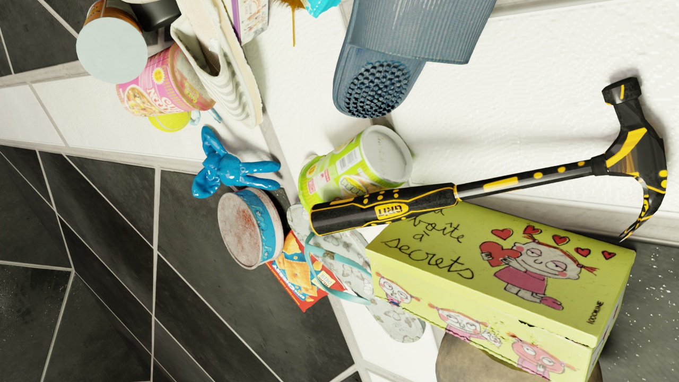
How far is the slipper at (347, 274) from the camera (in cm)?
69.5
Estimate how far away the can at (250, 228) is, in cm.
79.7
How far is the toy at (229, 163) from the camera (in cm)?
74.2
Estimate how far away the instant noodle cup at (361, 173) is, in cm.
54.8
